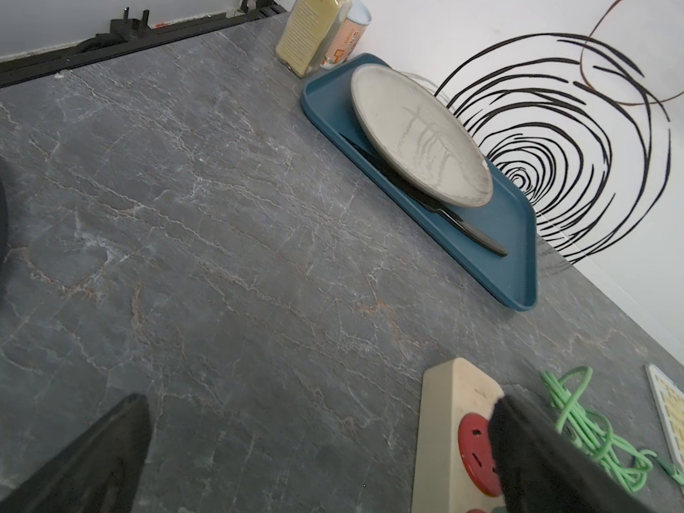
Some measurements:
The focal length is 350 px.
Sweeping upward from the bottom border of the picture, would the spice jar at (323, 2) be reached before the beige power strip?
no
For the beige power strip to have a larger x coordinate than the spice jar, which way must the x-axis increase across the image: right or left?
right
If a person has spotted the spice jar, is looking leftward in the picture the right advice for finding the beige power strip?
no
